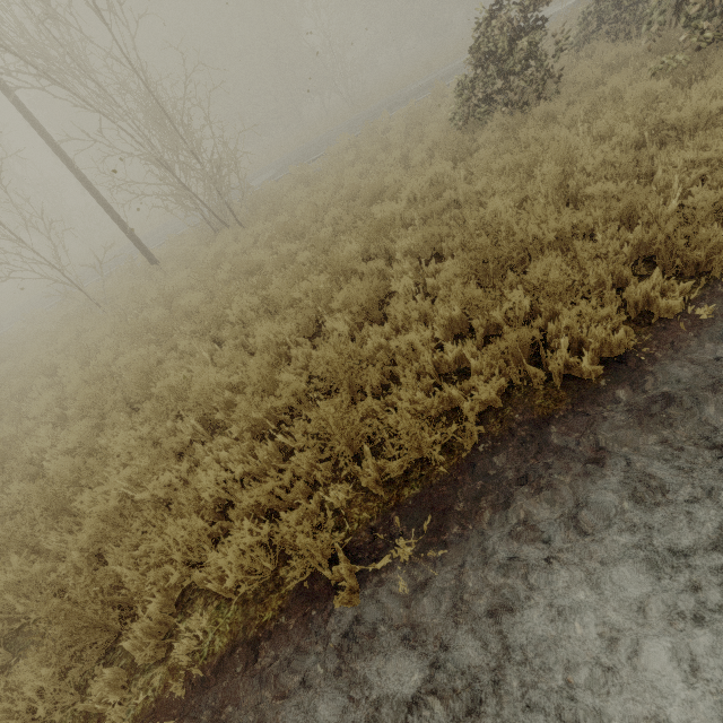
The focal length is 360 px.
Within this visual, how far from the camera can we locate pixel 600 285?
3990mm

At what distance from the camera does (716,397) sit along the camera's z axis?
2.86 metres

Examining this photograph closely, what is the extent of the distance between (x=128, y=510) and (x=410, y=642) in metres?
3.67

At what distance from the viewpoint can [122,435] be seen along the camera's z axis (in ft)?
16.6

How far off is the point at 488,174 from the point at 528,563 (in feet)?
20.8

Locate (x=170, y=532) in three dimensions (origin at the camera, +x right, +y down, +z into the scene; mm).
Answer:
(-1748, 1563, 3301)

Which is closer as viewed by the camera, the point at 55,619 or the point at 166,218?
the point at 55,619

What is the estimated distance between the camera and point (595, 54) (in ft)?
31.0

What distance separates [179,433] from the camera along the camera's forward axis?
4.79 meters

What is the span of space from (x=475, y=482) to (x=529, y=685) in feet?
4.30

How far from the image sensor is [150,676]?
306cm

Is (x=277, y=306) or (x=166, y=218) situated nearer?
(x=277, y=306)

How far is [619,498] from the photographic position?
2.68m

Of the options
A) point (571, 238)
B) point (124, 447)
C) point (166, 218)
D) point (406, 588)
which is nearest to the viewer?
point (406, 588)

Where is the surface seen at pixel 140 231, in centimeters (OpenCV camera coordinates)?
(-1665, -984, 2725)

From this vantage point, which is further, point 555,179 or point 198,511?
point 555,179

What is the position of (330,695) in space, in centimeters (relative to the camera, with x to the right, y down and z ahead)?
(-22, 234, 253)

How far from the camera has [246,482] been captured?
398 centimetres

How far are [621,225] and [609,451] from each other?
10.7ft

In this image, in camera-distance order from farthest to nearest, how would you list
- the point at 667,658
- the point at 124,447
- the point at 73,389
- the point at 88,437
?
the point at 73,389 > the point at 88,437 > the point at 124,447 > the point at 667,658

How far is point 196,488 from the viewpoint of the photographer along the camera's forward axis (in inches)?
163

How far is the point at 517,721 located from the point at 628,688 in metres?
0.66

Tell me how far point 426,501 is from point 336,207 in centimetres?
794
